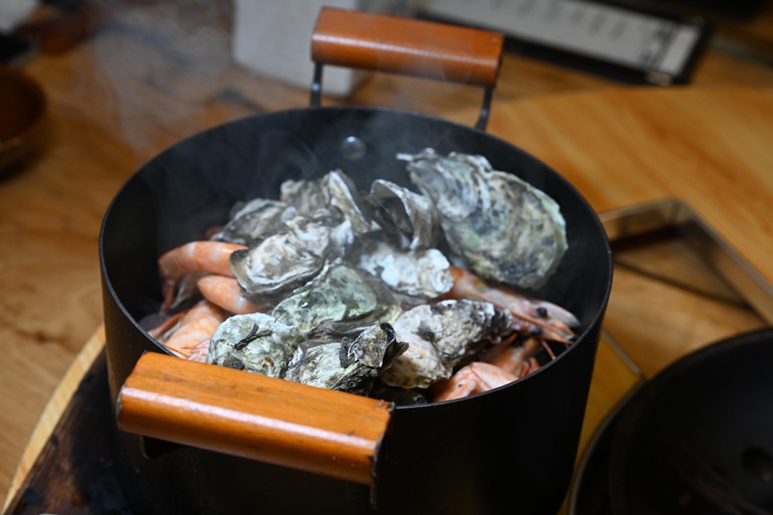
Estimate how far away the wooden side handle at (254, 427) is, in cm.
57.5
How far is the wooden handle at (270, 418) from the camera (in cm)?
57.5
